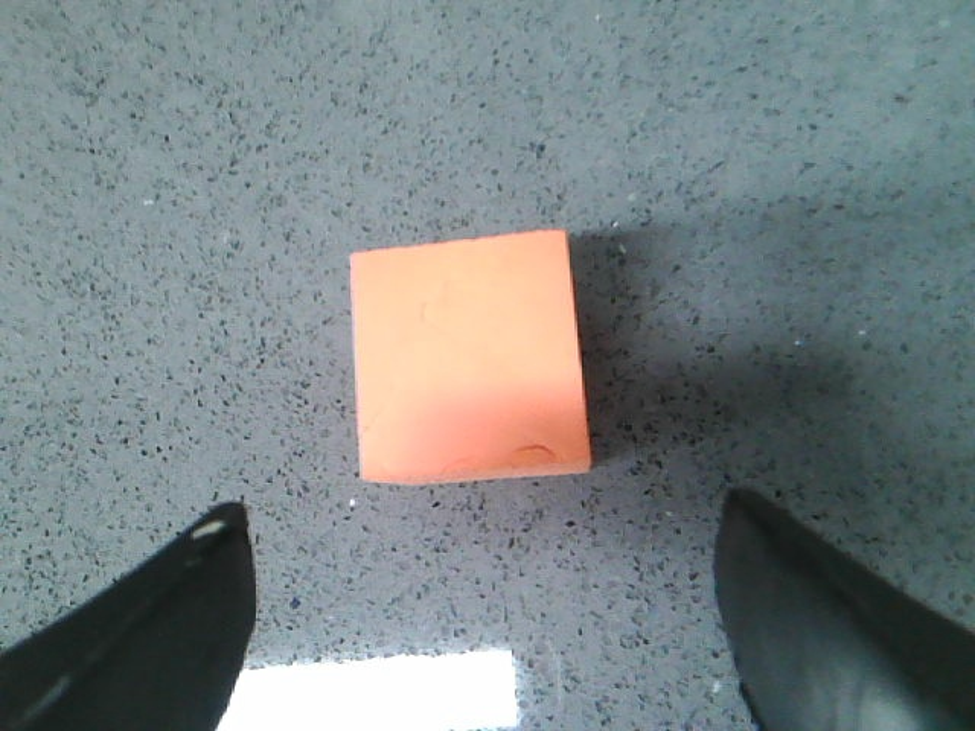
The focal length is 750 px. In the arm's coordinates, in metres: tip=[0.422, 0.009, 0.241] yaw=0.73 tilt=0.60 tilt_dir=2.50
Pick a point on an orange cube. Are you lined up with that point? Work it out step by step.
Orange cube: pixel (468, 366)
Spot straight below the gripper: (555, 537)
Offset right in the picture: about -0.017 m
Offset up in the picture: about 0.044 m
Picture right, in the arm's axes = (cos(yaw), sin(yaw)) = (cos(0.73), sin(0.73)) = (0.745, 0.667)
Picture up, in the arm's axes = (-sin(yaw), cos(yaw)) = (-0.667, 0.745)
Move = offset right * picture right + offset up * picture up = -0.017 * (0.745, 0.667) + 0.044 * (-0.667, 0.745) = (-0.042, 0.021) m
Target = tip + move = (0.422, 0.009) + (-0.042, 0.021) = (0.380, 0.030) m
Length of the move = sqrt((-0.042)^2 + 0.021^2) = 0.047 m
Lined up (within 0.02 m)? 0.047 >= 0.02, so no
